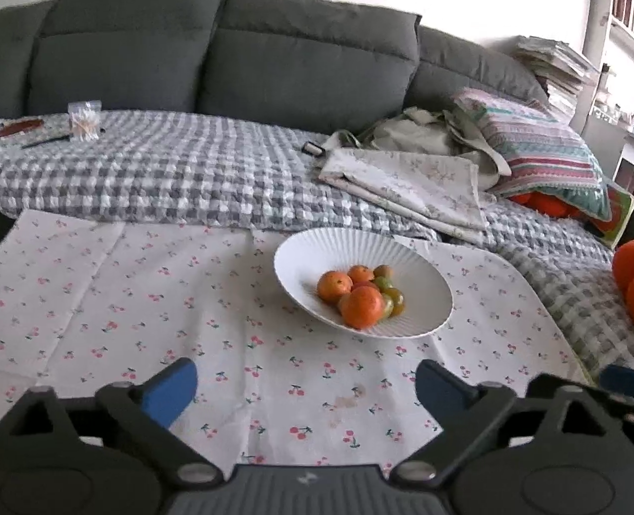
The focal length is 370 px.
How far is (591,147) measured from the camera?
1.260 metres

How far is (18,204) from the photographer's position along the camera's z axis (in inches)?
17.81

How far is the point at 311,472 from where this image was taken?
0.059 metres

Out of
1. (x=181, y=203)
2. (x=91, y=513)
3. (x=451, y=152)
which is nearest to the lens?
(x=91, y=513)

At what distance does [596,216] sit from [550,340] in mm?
523

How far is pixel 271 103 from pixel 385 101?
31.3cm

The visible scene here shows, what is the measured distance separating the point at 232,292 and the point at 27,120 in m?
0.886

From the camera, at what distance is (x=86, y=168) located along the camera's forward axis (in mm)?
497

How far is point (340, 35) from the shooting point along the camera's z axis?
92.0 cm

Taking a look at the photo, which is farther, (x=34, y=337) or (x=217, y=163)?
(x=217, y=163)

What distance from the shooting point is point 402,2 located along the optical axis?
106.4 cm

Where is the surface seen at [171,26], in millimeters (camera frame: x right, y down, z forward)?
(-409, -670, 863)

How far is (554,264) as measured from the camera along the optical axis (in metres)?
0.513

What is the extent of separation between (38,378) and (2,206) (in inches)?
14.99

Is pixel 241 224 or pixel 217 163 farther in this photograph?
pixel 217 163

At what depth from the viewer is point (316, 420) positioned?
292 mm

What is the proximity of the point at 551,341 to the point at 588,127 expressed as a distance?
143.3 cm

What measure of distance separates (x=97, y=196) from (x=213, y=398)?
1.242ft

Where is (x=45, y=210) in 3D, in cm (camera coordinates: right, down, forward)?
(-42.2, -7.9, 46.7)

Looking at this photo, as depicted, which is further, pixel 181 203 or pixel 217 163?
pixel 217 163

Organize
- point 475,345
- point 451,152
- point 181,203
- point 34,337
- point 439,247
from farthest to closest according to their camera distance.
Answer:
point 451,152 > point 439,247 > point 181,203 > point 475,345 > point 34,337

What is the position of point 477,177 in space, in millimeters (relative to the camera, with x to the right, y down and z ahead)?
(328, -165, 701)

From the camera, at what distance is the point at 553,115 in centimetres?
79.9
